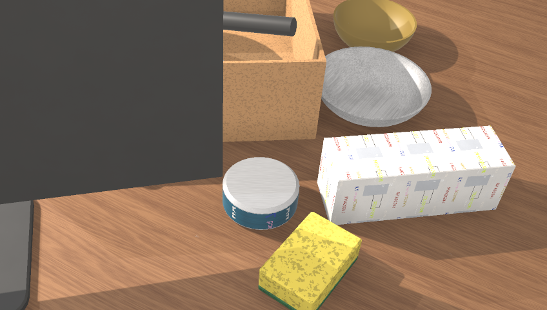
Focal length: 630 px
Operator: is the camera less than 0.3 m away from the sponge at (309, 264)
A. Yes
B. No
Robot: B
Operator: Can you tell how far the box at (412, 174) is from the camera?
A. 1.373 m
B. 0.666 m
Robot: B
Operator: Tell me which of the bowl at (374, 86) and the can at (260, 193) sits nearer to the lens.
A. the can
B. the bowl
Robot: A
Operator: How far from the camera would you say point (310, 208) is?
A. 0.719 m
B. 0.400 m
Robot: A
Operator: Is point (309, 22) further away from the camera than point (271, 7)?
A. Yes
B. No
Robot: B
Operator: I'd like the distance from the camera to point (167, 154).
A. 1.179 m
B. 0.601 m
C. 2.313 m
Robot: B
